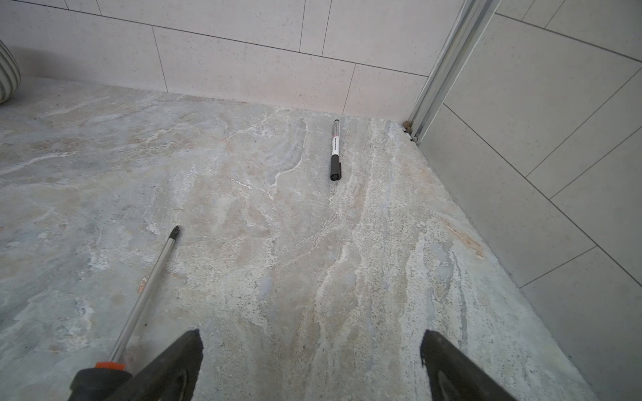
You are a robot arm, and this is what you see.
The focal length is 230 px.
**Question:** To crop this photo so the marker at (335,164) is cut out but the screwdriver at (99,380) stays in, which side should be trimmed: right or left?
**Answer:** Right

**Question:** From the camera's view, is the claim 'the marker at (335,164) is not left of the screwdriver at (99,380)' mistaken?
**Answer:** No

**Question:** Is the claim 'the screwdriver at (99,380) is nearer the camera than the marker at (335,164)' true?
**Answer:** Yes

